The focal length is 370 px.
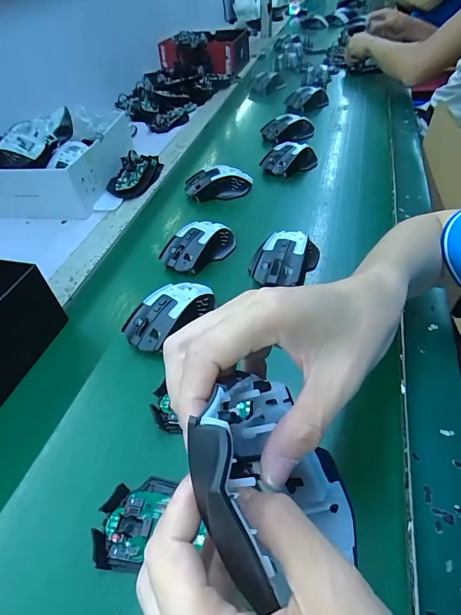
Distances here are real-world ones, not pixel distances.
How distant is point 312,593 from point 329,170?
651 mm

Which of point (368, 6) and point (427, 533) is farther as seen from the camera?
point (368, 6)

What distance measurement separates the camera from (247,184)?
62.8cm

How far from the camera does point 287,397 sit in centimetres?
17.6

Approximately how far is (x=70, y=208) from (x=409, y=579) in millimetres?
634

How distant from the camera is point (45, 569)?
27.2cm

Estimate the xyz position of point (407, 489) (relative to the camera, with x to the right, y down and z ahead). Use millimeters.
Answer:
(143, 147, 300)

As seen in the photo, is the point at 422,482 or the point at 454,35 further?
the point at 454,35

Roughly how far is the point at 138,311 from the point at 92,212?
11.46 inches

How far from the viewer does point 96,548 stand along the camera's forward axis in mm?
269

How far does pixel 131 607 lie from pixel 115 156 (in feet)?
2.182

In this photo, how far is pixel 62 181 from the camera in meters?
0.578

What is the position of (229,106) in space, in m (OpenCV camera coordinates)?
(-0.002, -0.533, 0.988)

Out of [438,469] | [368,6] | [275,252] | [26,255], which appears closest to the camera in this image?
[438,469]

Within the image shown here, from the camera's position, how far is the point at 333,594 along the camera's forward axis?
118 millimetres

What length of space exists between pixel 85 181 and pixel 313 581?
63.0 centimetres

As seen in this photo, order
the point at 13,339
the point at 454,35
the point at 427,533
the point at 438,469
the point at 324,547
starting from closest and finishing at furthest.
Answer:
the point at 324,547 < the point at 427,533 < the point at 438,469 < the point at 13,339 < the point at 454,35

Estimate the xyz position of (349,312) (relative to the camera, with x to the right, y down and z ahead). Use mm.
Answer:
(56, 2, 174)

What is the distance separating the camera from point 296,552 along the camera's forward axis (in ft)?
0.419

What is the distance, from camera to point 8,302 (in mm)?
380

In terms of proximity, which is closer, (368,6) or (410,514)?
(410,514)

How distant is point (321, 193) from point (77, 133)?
47.0 cm

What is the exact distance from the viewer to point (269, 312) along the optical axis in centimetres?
16.1
